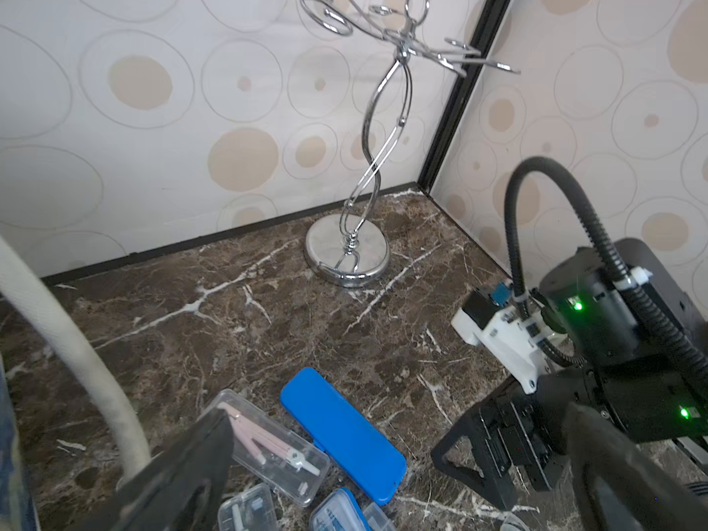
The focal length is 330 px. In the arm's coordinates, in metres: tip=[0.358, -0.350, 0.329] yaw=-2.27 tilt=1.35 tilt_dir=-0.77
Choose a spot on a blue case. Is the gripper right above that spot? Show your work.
Blue case: at (340, 430)
Going straight down, the gripper lands: below the image
Gap right in the image: about 0.025 m
Gap up in the image: about 0.111 m
Image right, in the arm's axes = (cos(yaw), sin(yaw)) = (cos(-2.27), sin(-2.27)) = (-0.644, -0.765)
Image up, in the arm's axes = (-sin(yaw), cos(yaw)) = (0.765, -0.644)
Move = gap right * image right + gap up * image up = 0.025 * (-0.644, -0.765) + 0.111 * (0.765, -0.644) = (0.069, -0.091) m
Goal = tip + move = (0.358, -0.350) + (0.069, -0.091) = (0.427, -0.441) m
Distance to move = sqrt(0.069^2 + (-0.091)^2) = 0.114 m
Lined up (within 0.02 m)? 0.114 >= 0.02, so no
